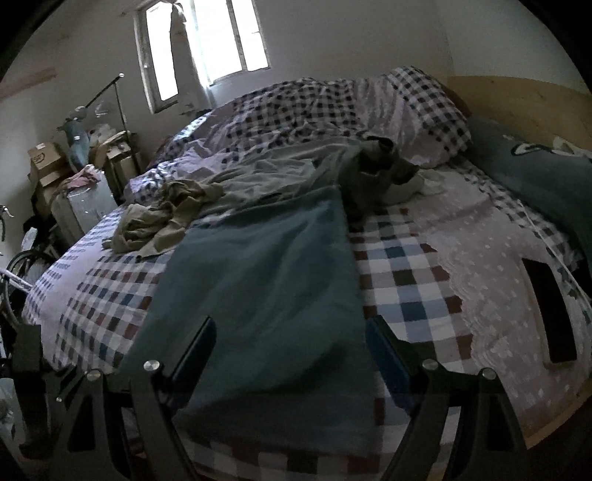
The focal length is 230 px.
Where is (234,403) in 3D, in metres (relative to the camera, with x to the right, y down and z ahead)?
(-0.046, 0.117, 0.150)

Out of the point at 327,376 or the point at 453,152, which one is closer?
the point at 327,376

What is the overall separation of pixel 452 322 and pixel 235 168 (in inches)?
27.92

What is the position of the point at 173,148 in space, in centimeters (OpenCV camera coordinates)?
(-60.7, -55.7, 95.7)

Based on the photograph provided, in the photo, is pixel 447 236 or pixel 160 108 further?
pixel 160 108

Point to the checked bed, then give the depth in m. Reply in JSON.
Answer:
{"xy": [407, 274], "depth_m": 0.237}

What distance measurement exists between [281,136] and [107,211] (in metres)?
1.300

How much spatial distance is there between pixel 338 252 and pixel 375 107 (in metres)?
0.789

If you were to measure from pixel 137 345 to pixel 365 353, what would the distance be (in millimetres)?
241

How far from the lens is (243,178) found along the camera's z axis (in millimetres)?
607

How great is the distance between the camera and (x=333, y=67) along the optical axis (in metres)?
0.972

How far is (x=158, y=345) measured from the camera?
0.674 feet

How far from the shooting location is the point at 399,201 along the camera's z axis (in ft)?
1.298

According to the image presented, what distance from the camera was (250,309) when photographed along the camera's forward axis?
22.4 cm

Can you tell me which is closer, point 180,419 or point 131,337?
point 180,419

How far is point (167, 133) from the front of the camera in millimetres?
1317

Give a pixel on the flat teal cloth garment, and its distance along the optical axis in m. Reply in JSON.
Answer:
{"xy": [266, 280], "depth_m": 0.254}

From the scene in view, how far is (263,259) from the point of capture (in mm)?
280

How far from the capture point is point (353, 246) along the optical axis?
309 mm
